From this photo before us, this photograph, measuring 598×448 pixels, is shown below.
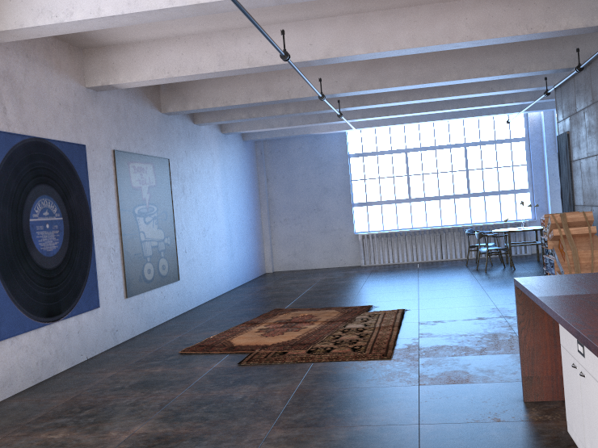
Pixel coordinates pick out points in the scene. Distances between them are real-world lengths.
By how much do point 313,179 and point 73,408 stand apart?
524 inches

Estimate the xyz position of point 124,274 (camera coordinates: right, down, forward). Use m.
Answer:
(-2.47, 0.71, 10.12)

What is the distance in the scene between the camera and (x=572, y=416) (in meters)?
4.28

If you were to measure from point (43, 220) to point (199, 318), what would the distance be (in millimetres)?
4114

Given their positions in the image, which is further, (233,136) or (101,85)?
(233,136)

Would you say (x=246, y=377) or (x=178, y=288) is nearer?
(x=246, y=377)

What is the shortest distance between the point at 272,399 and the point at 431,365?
1724 mm

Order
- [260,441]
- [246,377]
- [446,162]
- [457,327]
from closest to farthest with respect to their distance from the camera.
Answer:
[260,441] < [246,377] < [457,327] < [446,162]

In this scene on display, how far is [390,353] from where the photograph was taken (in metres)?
7.63

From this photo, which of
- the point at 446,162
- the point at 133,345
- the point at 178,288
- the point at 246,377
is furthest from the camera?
the point at 446,162

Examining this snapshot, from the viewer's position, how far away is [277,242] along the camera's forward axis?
1945cm

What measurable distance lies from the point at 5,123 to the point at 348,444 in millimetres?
4972

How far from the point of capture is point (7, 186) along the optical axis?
291 inches

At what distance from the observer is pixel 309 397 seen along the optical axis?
6.20 m

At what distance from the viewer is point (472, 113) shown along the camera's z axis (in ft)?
55.6

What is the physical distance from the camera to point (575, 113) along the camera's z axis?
1078 cm

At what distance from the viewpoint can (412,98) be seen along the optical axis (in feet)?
43.6

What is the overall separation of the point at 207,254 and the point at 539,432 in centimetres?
995

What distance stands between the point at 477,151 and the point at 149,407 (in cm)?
1411

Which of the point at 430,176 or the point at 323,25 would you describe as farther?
the point at 430,176

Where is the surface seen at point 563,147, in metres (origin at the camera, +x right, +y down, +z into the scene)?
(4.28, -1.24, 11.60)

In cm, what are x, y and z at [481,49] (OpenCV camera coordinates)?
(287, -275, 1128)

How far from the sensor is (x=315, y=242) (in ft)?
63.3
